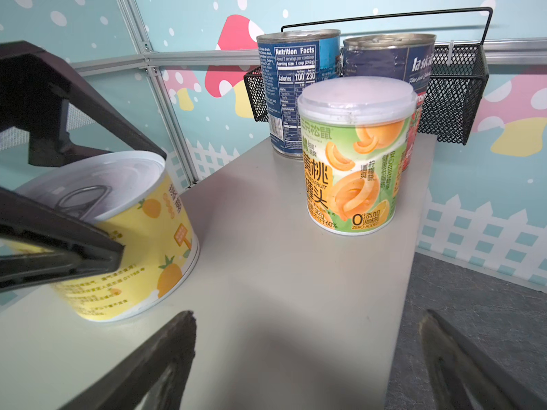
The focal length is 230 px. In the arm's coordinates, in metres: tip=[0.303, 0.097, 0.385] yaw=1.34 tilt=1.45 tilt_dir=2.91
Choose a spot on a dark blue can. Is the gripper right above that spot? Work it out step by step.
Dark blue can: pixel (300, 56)
Spot straight below the gripper: (306, 358)
Offset right in the image ≈ 0.000 m
Offset up in the image ≈ 0.187 m
Image right, in the arm's axes = (cos(yaw), sin(yaw)) = (cos(1.34), sin(1.34)) = (0.229, 0.973)
Image up, in the arm's axes = (-sin(yaw), cos(yaw)) = (-0.973, 0.229)
Move = offset right * image right + offset up * image up = 0.000 * (0.229, 0.973) + 0.187 * (-0.973, 0.229) = (-0.182, 0.043) m
Goal = tip + move = (0.303, 0.097) + (-0.182, 0.043) = (0.121, 0.140) m
Distance to move = sqrt((-0.182)^2 + 0.043^2) = 0.187 m
Lined up (within 0.02 m)? 0.187 >= 0.02, so no
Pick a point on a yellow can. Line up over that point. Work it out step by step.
Yellow can: pixel (115, 190)
Spot straight below the gripper: (306, 358)
Offset right in the image ≈ -0.096 m
Offset up in the image ≈ 0.051 m
Image right, in the arm's axes = (cos(yaw), sin(yaw)) = (cos(1.34), sin(1.34)) = (0.229, 0.973)
Image up, in the arm's axes = (-sin(yaw), cos(yaw)) = (-0.973, 0.229)
Move = offset right * image right + offset up * image up = -0.096 * (0.229, 0.973) + 0.051 * (-0.973, 0.229) = (-0.072, -0.082) m
Goal = tip + move = (0.303, 0.097) + (-0.072, -0.082) = (0.231, 0.015) m
Distance to move = sqrt((-0.072)^2 + (-0.082)^2) = 0.109 m
Lined up before moving (within 0.02 m)? 0.109 >= 0.02, so no
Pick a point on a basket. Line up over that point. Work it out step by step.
Basket: pixel (448, 124)
Spot straight below the gripper: (306, 358)
Offset right in the image ≈ 0.193 m
Offset up in the image ≈ 0.252 m
Image right, in the arm's axes = (cos(yaw), sin(yaw)) = (cos(1.34), sin(1.34)) = (0.229, 0.973)
Image up, in the arm's axes = (-sin(yaw), cos(yaw)) = (-0.973, 0.229)
Move = offset right * image right + offset up * image up = 0.193 * (0.229, 0.973) + 0.252 * (-0.973, 0.229) = (-0.201, 0.245) m
Goal = tip + move = (0.303, 0.097) + (-0.201, 0.245) = (0.102, 0.342) m
Distance to move = sqrt((-0.201)^2 + 0.245^2) = 0.317 m
Lined up before moving (within 0.02 m)? 0.317 >= 0.02, so no
